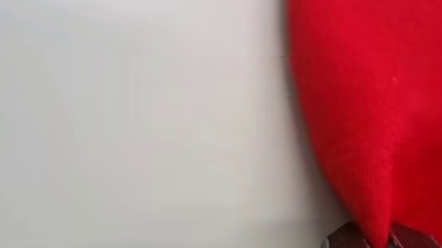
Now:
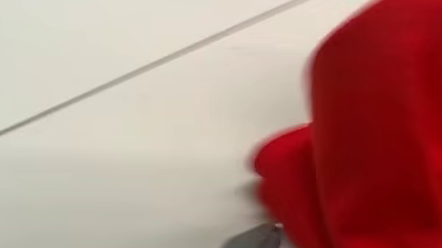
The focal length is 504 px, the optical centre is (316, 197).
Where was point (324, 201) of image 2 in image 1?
moved
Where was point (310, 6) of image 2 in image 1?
out of view
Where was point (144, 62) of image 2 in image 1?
out of view
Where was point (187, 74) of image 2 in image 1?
out of view
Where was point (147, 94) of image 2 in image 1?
out of view
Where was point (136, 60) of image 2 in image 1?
out of view
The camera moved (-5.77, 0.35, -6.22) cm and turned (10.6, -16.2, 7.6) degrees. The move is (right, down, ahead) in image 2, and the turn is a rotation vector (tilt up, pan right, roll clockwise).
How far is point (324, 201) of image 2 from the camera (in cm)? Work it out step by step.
Same point in image 1: it moved, so can't triangulate
Depth ≈ 11.7 cm
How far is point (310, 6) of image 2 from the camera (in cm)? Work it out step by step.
Same point in image 1: out of view, so can't triangulate
Depth ≈ 22.4 cm
